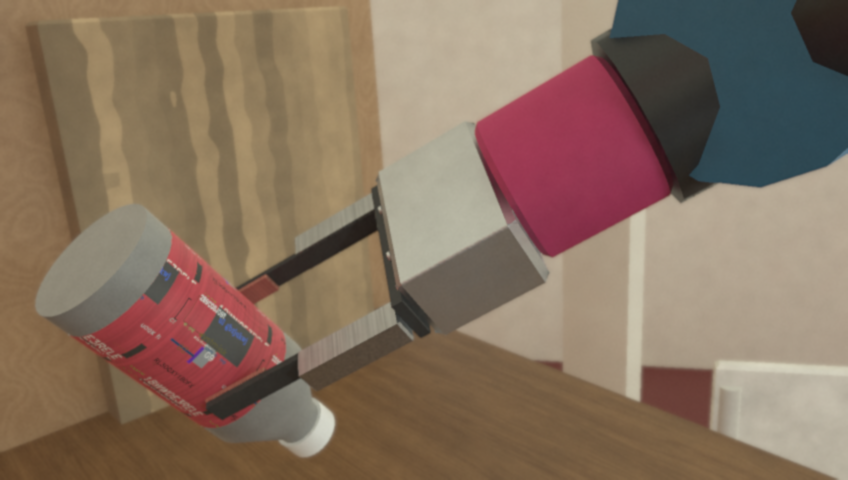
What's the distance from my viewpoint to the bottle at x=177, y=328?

309 millimeters

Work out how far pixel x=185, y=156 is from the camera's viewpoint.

859 millimeters

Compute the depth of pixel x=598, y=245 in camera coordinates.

1089 millimeters

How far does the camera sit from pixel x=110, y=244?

308 millimeters

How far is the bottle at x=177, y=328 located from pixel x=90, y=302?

37 millimeters

